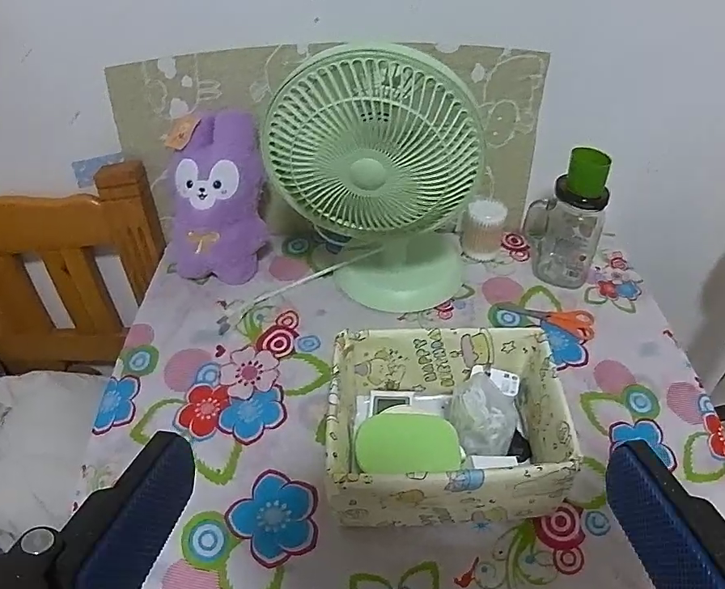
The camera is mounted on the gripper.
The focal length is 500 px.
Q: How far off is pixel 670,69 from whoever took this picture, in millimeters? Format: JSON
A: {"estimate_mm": 568}
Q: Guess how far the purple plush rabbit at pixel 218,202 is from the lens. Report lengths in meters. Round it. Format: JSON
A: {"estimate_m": 0.61}
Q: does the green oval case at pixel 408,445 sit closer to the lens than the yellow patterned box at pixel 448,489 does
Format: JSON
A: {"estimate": false}
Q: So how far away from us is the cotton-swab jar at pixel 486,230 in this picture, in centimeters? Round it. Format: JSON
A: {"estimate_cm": 66}
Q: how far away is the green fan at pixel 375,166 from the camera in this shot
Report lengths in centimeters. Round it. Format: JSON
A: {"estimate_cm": 44}
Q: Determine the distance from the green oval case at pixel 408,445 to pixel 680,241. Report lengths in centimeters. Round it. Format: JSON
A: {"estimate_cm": 68}
